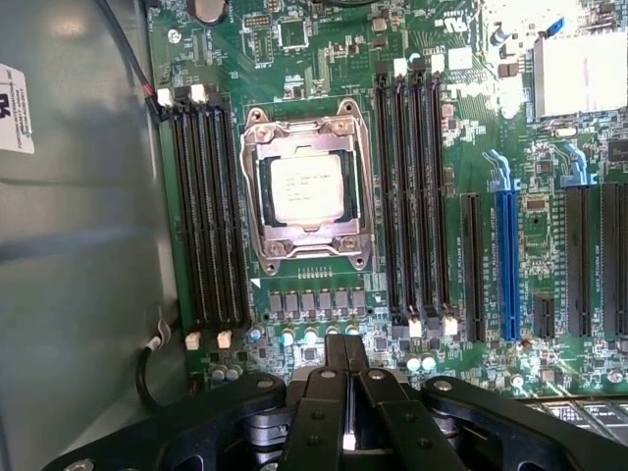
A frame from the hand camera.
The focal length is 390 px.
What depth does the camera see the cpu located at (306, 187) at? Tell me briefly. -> About 231mm from the camera.
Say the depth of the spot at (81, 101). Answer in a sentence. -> It's 175mm away.
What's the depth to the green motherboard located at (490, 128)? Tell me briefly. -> Approximately 226mm.
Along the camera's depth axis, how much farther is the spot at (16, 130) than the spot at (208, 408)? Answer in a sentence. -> My estimate is 47mm.
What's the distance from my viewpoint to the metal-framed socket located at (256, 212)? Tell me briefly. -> Estimated at 239mm.
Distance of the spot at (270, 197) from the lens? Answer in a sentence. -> It's about 236mm away.
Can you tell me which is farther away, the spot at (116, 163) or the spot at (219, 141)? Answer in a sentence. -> It would be the spot at (219, 141).
